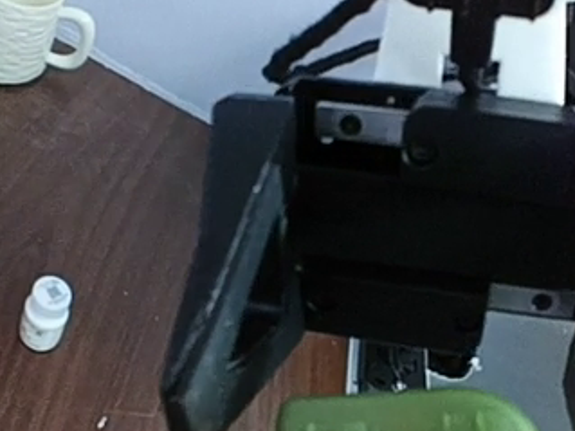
### I'm trying to figure out how much farther back the surface at <35, 73> is than the surface at <228, 309>. Any idea?
[1] 4329 millimetres
[2] 441 millimetres
[3] 2022 millimetres
[4] 944 millimetres
[2]

### Which is nearer to the camera, would you say: the surface at <465, 240> or the surface at <529, 157>?
[1] the surface at <465, 240>
[2] the surface at <529, 157>
[2]

### In this photo, does the surface at <190, 238> lie less than 800 millimetres from the point the shot was taken from?
[1] Yes
[2] No
[1]

